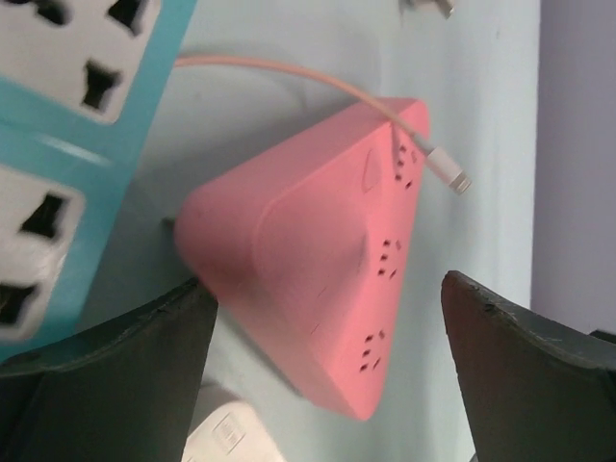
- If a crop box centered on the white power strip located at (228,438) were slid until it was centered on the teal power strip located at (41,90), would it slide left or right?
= left
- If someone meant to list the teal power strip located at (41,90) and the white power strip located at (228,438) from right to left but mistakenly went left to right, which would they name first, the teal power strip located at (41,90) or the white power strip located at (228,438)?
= the teal power strip
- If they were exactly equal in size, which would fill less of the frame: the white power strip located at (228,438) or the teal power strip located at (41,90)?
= the white power strip
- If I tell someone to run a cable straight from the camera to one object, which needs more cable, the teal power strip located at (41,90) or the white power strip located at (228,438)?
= the white power strip
